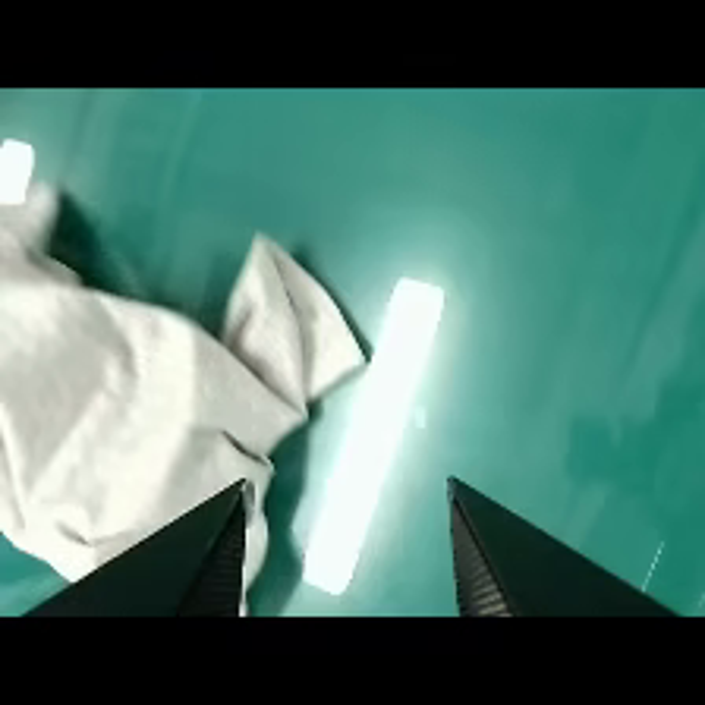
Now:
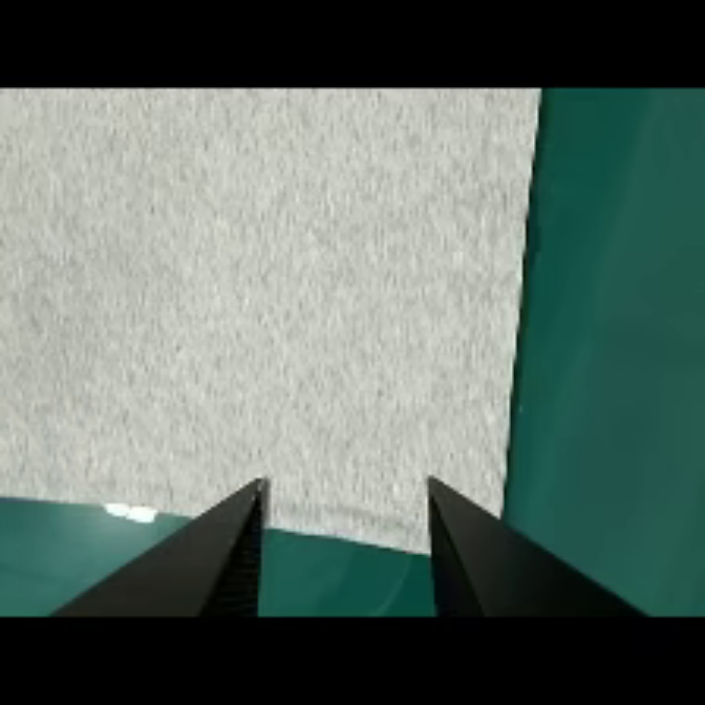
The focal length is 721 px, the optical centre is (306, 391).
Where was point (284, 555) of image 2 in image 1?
out of view
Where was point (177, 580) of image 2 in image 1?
on the gripper
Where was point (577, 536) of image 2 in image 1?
out of view
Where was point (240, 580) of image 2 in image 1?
on the gripper
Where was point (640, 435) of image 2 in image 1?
out of view
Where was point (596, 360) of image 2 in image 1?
out of view
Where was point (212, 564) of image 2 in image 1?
on the gripper
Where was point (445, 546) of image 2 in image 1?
on the gripper
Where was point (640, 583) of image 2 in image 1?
out of view
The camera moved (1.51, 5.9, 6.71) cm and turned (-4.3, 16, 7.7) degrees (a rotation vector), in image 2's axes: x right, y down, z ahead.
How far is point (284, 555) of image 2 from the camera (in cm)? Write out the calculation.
Same point in image 1: out of view, so can't triangulate
Estimated depth ≈ 36.7 cm
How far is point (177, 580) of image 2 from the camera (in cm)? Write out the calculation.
Same point in image 1: it moves with the camera, so can't triangulate
Estimated depth ≈ 11.4 cm
